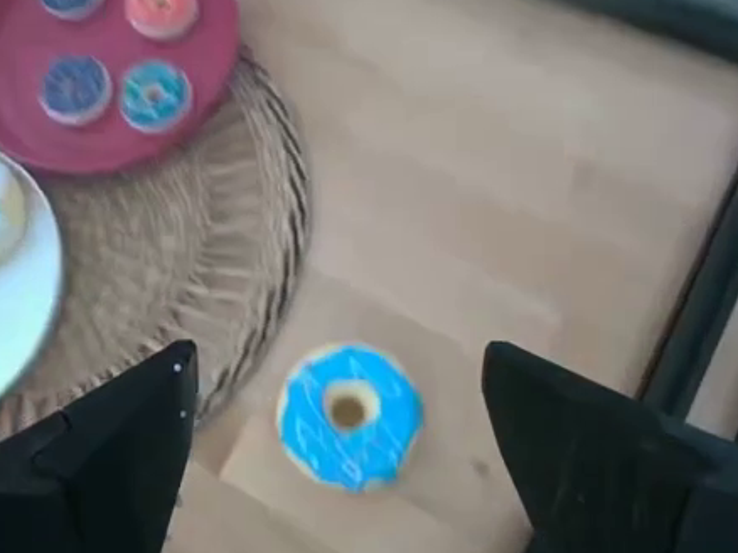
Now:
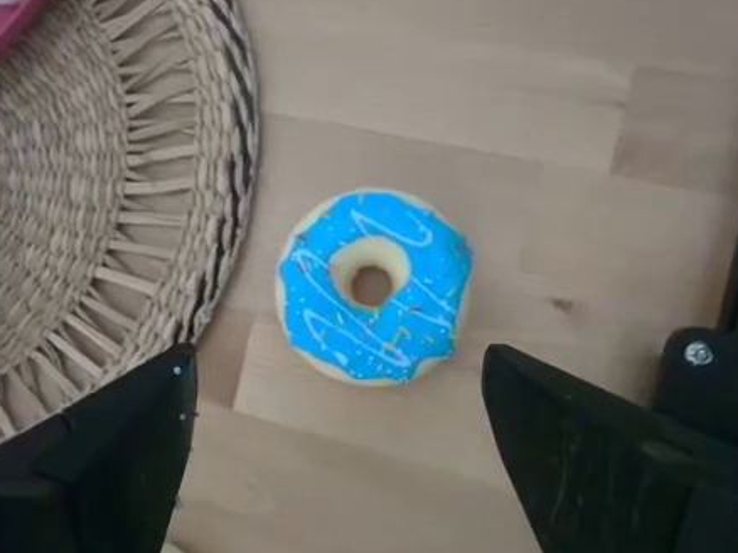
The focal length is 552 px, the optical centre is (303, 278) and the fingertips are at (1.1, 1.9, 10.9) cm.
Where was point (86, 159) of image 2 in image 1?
[166, 256]
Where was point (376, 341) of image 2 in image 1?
[342, 454]
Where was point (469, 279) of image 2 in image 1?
[419, 430]
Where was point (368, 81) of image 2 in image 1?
[384, 267]
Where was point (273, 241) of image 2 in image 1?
[287, 360]
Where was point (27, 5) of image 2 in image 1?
[164, 144]
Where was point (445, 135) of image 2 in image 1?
[427, 322]
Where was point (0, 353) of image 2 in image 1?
[49, 379]
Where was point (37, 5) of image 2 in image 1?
[170, 144]
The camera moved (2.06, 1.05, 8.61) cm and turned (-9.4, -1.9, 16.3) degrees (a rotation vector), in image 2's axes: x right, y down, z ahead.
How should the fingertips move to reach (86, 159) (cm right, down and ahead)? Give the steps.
Same point in image 1: (166, 256)
Lens distortion: small
With the camera's turn undone = (166, 256) rotated by (9.4, 1.9, -16.3) degrees = (170, 203)
Parallax in x = 170 - 86 = 84 px
Pixels from centre = 170 - 303 = -133 px
Depth = (focal length · move right - pixels from centre · move ahead) / parallax = (552 · 2.06 - (-133) · 8.61) / 84 = (1137.12 - (-1145.13)) / 84 = 2282.25 / 84 = 27.2 cm
Right of the camera = (x - centre x) · depth / focal length = (86 - 303) · 27.2 / 552 = -10.7 cm
Down from the camera = (y - centre y) · depth / focal length = (159 - 278) · 27.2 / 552 = -5.9 cm
From the fingertips = (right, down, depth) - fingertips = (-10.7, -5.9, 27.2) - (1.1, 1.9, 10.9) = (-11.8, -7.8, 16.3) cm
Would closing now pinch that exact spot? no
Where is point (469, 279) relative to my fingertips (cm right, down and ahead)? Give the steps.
Same point in image 1: (419, 430)
Lens distortion: small
With the camera's turn undone = (419, 430) rotated by (9.4, 1.9, -16.3) degrees = (460, 298)
Parallax in y = 298 - 279 = 19 px
Pixels from centre = 298 - 278 = 20 px
Depth = (focal length · move down - pixels from centre · move ahead) / parallax = (552 · 1.05 - 20 · 8.61) / 19 = (579.6 - 172.2) / 19 = 407.4 / 19 = 21.4 cm
Right of the camera = (x - centre x) · depth / focal length = (469 - 303) · 21.4 / 552 = 6.4 cm
Down from the camera = (y - centre y) · depth / focal length = (279 - 278) · 21.4 / 552 = 0.0 cm
From the fingertips = (right, down, depth) - fingertips = (6.4, 0.0, 21.4) - (1.1, 1.9, 10.9) = (5.3, -1.9, 10.5) cm
Would closing now pinch that exact spot? no
